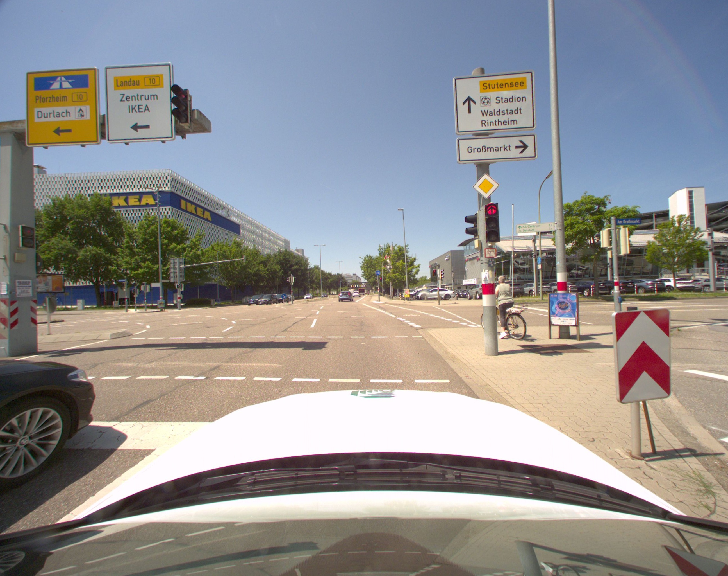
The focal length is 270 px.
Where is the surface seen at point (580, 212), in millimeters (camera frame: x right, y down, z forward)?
(15639, -5391, 20099)

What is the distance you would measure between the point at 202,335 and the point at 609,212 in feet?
84.4

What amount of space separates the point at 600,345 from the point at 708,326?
206 inches

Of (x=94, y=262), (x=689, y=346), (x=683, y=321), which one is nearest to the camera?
(x=689, y=346)

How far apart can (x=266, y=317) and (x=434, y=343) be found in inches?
432

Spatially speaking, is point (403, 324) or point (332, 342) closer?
point (332, 342)

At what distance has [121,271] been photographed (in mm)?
46658

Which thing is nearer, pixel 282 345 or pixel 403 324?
pixel 282 345

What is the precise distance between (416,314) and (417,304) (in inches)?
389

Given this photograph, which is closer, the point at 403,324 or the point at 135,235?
the point at 403,324

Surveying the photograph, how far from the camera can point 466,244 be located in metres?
62.1

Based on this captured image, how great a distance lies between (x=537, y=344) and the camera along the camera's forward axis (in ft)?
22.4

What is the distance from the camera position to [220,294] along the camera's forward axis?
77353mm

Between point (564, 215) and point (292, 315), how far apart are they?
2217 cm

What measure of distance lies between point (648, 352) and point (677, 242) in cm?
2725

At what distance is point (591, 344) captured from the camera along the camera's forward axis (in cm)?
665

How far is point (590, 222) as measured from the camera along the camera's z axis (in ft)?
61.5

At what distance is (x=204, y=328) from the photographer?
37.8 feet

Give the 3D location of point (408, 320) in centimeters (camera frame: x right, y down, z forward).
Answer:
(182, 153, 1254)

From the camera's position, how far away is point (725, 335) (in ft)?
23.2

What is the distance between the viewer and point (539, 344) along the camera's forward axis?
22.3 feet

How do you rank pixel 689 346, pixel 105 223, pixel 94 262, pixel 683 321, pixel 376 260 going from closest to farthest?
pixel 689 346
pixel 683 321
pixel 94 262
pixel 105 223
pixel 376 260

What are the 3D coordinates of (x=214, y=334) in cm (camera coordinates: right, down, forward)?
(-542, 166, 955)
